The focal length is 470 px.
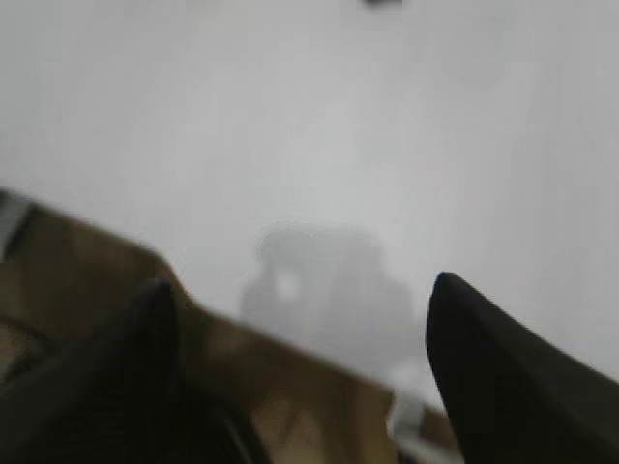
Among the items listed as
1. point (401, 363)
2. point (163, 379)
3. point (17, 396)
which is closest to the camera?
point (17, 396)

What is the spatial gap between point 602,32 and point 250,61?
26.8 centimetres

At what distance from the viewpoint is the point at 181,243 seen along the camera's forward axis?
1.019ft

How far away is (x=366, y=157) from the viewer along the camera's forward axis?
12.98 inches

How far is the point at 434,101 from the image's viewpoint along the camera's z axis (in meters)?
0.344

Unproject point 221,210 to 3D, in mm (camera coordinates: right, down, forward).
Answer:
(-61, -3, 318)

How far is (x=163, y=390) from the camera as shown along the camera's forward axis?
10.8 cm

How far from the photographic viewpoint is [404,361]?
28.1cm

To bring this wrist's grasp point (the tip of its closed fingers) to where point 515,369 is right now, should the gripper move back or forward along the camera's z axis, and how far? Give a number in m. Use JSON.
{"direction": "back", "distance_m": 0.043}

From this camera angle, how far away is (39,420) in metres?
0.064

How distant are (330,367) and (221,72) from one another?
0.740 ft

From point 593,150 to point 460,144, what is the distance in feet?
0.294

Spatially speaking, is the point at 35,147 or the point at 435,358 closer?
the point at 435,358

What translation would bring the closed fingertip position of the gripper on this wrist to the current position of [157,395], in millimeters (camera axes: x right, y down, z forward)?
(-32, 14, -17)

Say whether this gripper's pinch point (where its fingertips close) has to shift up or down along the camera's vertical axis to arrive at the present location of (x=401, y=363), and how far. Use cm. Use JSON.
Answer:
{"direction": "down", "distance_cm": 6.3}

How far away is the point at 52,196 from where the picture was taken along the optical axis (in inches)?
12.79

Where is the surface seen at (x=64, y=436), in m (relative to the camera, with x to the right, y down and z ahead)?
(-0.034, 0.031, 0.067)

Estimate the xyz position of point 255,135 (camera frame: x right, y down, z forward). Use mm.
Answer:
(-40, -56, 338)

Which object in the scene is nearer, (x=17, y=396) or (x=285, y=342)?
(x=17, y=396)

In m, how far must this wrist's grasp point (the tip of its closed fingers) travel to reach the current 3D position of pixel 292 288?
0.179

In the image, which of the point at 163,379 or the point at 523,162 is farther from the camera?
the point at 523,162

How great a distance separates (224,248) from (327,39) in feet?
0.595

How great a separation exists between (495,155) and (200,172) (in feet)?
0.668

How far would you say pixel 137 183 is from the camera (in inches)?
12.87

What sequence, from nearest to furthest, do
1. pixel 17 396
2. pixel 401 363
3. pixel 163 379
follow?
pixel 17 396
pixel 163 379
pixel 401 363

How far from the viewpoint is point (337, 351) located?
0.930ft

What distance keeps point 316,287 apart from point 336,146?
0.101 metres
